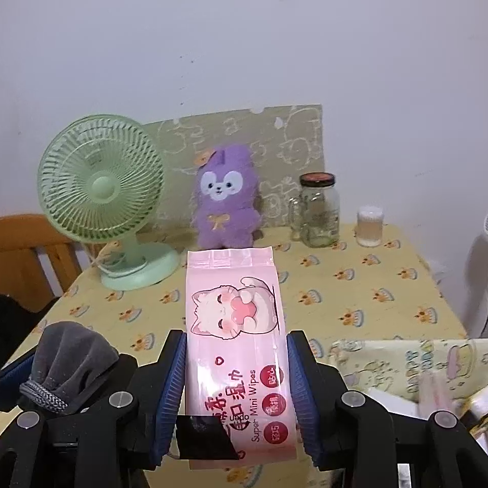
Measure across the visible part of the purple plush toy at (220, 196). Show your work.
Actual size ≈ 13.1 cm
Endpoints: (195, 198), (257, 195)
Apparent size = sqrt((257 - 195)^2 + (198 - 195)^2) = 62 px
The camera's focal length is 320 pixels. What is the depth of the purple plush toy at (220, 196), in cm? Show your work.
Distance from the camera = focal length * actual size / apparent size = 320 * 13.1 / 62 = 67.6 cm
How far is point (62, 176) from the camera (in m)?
0.422
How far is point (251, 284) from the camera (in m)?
0.131
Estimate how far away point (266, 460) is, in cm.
9.6
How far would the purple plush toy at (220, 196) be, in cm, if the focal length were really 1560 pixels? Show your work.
Distance from the camera = focal length * actual size / apparent size = 1560 * 13.1 / 62 = 329.6 cm
